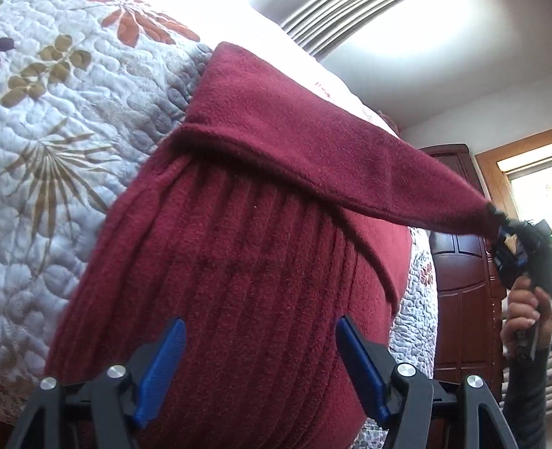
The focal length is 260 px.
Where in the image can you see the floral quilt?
[30, 154]

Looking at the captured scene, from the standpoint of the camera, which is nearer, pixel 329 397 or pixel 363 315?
pixel 329 397

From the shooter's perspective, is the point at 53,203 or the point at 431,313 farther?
the point at 431,313

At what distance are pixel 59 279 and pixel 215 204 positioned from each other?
4.87 inches

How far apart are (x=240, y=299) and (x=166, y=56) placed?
25.0 cm

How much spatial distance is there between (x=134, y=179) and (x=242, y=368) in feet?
0.502

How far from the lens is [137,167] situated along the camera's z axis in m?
0.179

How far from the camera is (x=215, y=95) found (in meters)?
0.203

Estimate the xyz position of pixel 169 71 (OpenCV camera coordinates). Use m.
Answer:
(-0.104, -0.160, 0.214)

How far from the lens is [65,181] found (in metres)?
0.133

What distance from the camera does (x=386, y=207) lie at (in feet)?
0.805

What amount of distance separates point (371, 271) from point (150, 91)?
31.6cm

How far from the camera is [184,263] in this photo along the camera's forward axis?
0.506 feet

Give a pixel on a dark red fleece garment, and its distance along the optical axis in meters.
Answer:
[244,260], 0.183 meters

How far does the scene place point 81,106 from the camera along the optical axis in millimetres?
148

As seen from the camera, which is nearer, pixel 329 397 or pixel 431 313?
pixel 329 397

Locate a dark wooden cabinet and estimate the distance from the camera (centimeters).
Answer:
(462,284), 93.6 centimeters

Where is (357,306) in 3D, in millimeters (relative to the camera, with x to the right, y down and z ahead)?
(91, 89, 267)

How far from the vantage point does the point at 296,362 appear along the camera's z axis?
0.616 feet

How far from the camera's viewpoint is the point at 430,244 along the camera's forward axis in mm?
1134
